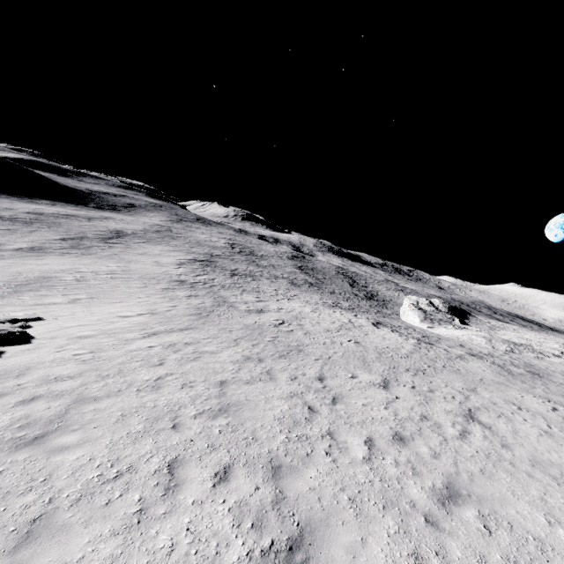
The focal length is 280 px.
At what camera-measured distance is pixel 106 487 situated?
5.23 m

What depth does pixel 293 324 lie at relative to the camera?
2178cm

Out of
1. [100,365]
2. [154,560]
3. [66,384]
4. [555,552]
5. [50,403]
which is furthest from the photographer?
[100,365]

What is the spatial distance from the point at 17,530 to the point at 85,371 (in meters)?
5.96

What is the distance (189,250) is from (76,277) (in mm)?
31909

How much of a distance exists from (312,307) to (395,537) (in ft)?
96.6

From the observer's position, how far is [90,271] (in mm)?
31953

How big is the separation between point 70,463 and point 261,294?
98.7 feet

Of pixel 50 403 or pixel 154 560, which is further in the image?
pixel 50 403

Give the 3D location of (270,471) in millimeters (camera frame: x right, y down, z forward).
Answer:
(-258, 4100, 6117)

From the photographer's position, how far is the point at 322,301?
140 ft

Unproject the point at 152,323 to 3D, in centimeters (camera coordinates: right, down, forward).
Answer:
(-754, 244, 1647)

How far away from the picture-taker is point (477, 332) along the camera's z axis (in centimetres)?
3825

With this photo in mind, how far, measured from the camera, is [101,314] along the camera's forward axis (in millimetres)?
17641

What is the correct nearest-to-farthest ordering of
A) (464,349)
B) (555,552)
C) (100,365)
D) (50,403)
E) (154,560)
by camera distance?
1. (154,560)
2. (555,552)
3. (50,403)
4. (100,365)
5. (464,349)

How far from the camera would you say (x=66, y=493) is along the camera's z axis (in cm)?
503

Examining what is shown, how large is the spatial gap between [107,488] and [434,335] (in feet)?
117

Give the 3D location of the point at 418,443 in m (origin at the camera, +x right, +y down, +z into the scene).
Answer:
(3.88, 4.61, 8.04)

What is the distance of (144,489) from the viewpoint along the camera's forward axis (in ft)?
17.3

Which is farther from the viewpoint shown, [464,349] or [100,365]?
[464,349]

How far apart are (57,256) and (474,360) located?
155 feet

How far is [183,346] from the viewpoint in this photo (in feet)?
42.8

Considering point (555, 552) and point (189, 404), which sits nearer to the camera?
point (555, 552)
